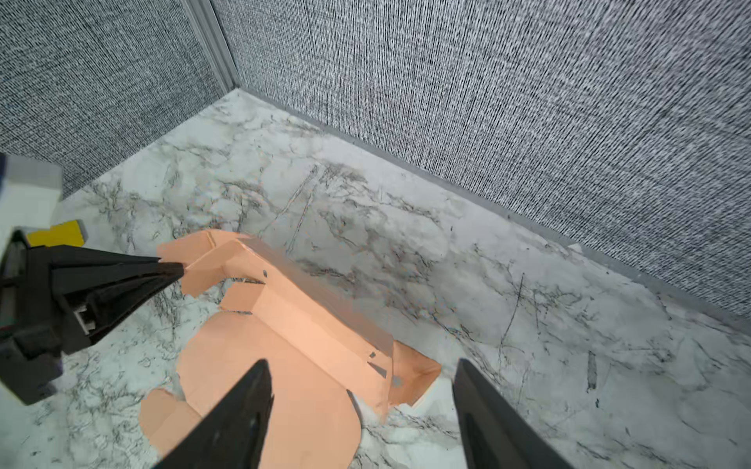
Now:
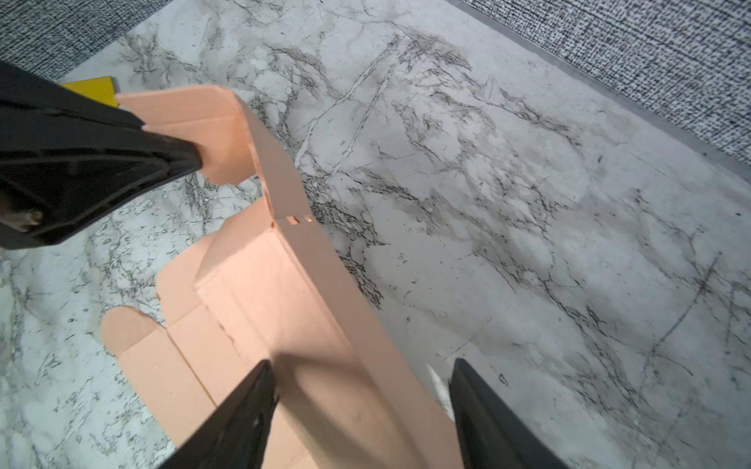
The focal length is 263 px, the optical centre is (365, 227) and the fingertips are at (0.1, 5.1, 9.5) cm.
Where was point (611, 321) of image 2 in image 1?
[475, 331]
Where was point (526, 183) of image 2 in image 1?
[411, 251]
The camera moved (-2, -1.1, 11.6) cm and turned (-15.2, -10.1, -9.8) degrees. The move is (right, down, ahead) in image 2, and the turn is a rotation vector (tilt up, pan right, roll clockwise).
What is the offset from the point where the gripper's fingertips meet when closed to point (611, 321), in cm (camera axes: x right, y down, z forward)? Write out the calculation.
In image 1: (475, 331)
Lens distortion: small
Without the rotation = (475, 331) rotated by (15.2, 10.1, 9.8) degrees = (509, 283)
Shift in x = 509 − 611 = -102 px
Pixels from centre = 509 − 365 = 144 px
Depth = (focal length × move right − pixels from centre × move ahead) ÷ shift = (263 × (-2) − 144 × 11.6) ÷ (-102) = (-526 − 1670.4) ÷ (-102) = -2196.4 ÷ (-102) = 21.5 cm
Right of the camera ≈ 20.1 cm
Down from the camera ≈ 7.3 cm
From the fingertips = (right, down, depth) − fingertips = (20.1, 7.3, 21.5) − (0.1, 5.1, 9.5) = (20.0, 2.2, 12.0) cm
Between the fingers? no
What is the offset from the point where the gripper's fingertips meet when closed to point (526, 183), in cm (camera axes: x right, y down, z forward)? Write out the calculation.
In image 1: (411, 251)
Lens distortion: small
Without the rotation = (411, 251) rotated by (15.2, 10.1, 9.8) degrees = (462, 192)
Shift in x = 462 − 526 = -64 px
Pixels from centre = 462 − 365 = 97 px
Depth = (focal length × move right − pixels from centre × move ahead) ÷ shift = (263 × (-2) − 97 × 11.6) ÷ (-64) = (-526 − 1125.2) ÷ (-64) = -1651.2 ÷ (-64) = 25.8 cm
Right of the camera ≈ 15.7 cm
Down from the camera ≈ -4.1 cm
From the fingertips = (right, down, depth) − fingertips = (15.7, -4.1, 25.8) − (0.1, 5.1, 9.5) = (15.6, -9.2, 16.3) cm
Between the fingers? no
